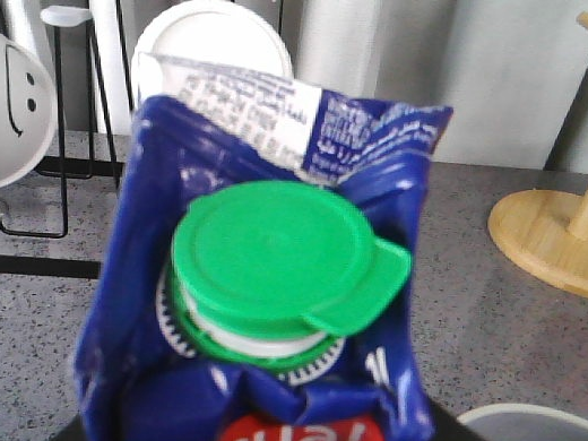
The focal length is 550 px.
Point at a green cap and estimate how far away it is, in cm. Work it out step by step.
Pixel: (280, 260)
Endpoints: (173, 260), (409, 260)
Apparent size = 409 - 173 = 236 px
Actual size ≈ 3.2 cm
Depth = focal length · actual size / apparent size = 550 · 3.2 / 236 = 7.5 cm
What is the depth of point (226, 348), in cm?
7.3
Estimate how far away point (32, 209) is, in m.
0.406
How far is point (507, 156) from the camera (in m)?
0.523
